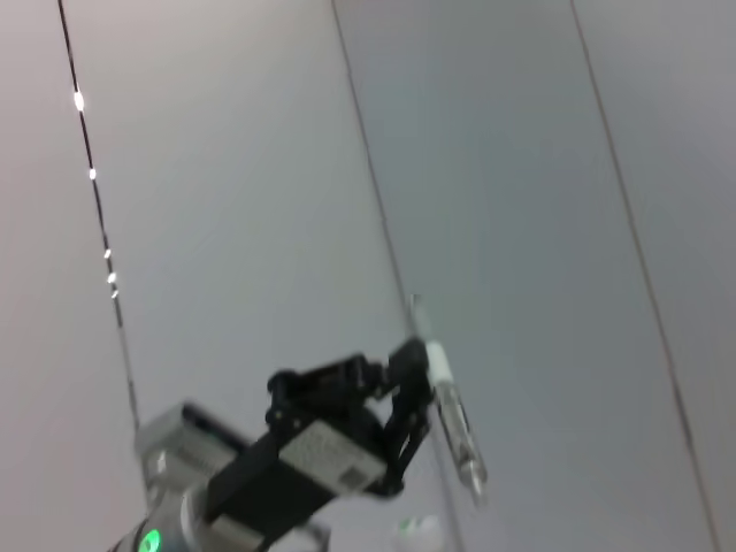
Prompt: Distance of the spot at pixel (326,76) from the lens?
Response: 0.988 meters

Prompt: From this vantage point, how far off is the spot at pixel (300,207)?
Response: 0.935 meters

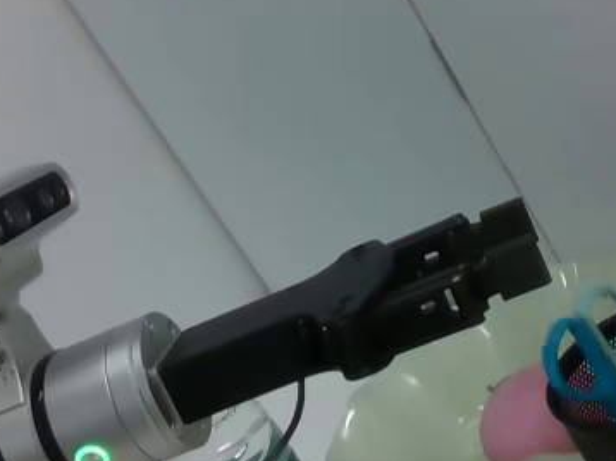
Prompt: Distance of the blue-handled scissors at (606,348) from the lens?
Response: 0.407 meters

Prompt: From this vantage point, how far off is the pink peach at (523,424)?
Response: 0.511 meters

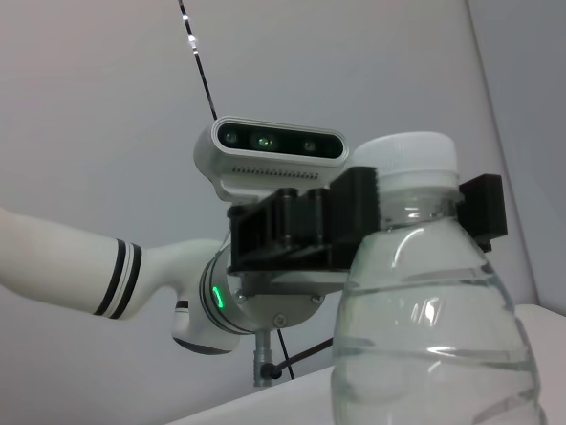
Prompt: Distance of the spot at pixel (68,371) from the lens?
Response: 0.753 meters

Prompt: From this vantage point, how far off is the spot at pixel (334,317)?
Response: 0.827 meters

